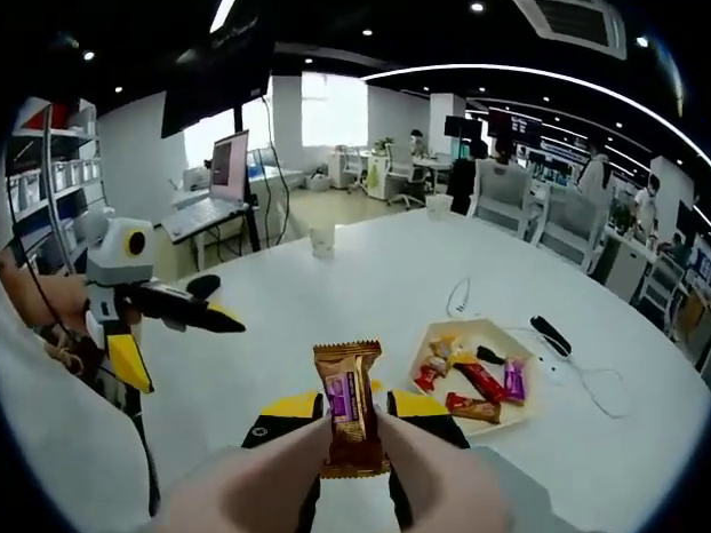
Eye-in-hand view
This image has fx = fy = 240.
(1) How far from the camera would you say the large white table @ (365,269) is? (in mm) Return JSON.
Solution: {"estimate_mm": 570}
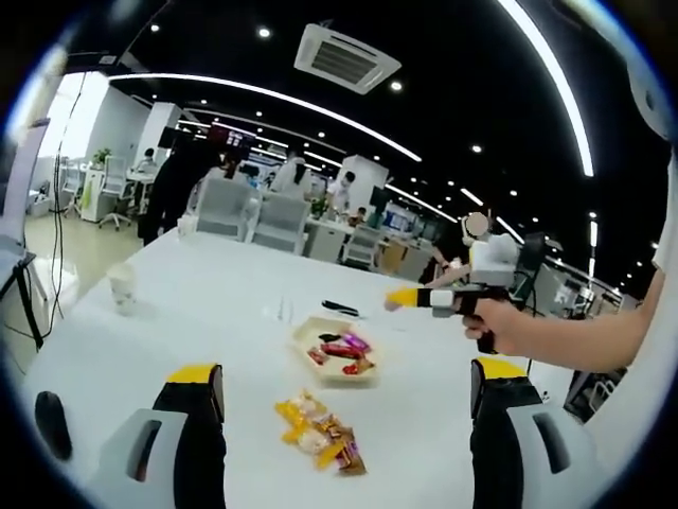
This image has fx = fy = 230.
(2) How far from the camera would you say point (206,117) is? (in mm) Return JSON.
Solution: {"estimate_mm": 4215}
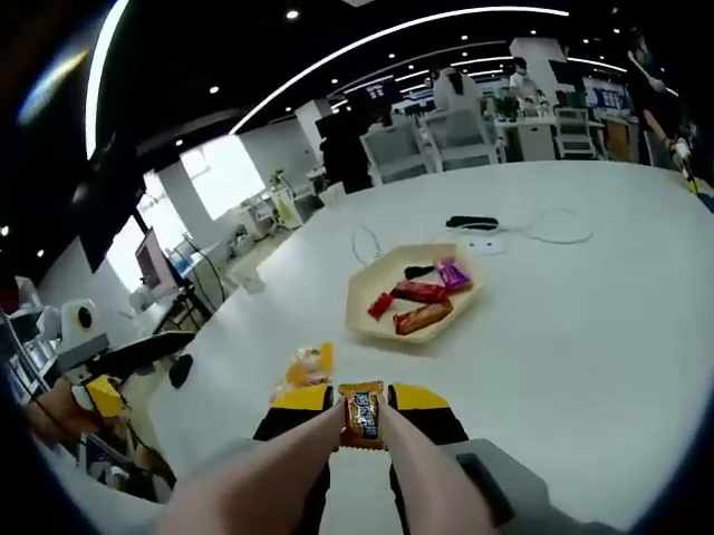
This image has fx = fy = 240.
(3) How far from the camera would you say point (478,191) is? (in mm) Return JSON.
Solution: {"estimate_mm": 579}
